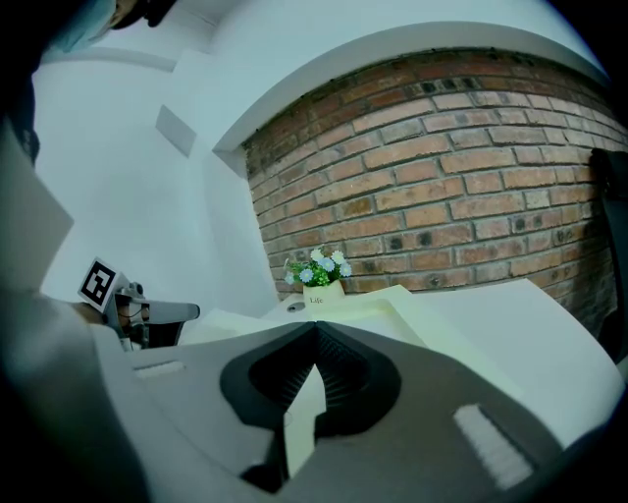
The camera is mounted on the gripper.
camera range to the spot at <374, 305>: 32.6cm
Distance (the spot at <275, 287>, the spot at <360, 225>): 46.0cm
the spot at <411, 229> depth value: 34.4cm
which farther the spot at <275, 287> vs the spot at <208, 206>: The spot at <275, 287>
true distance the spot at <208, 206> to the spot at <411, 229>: 65.4cm
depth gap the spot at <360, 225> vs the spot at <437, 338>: 25.8cm
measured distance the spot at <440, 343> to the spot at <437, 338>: 1.0cm
